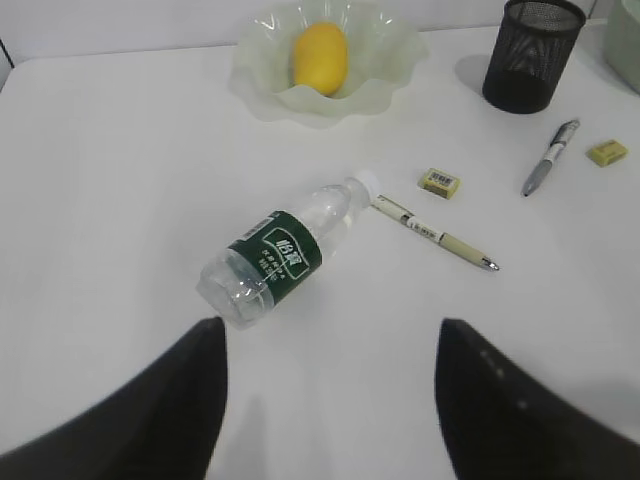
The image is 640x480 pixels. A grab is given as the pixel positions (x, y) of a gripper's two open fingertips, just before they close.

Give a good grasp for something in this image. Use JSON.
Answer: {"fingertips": [[232, 238], [311, 300]]}

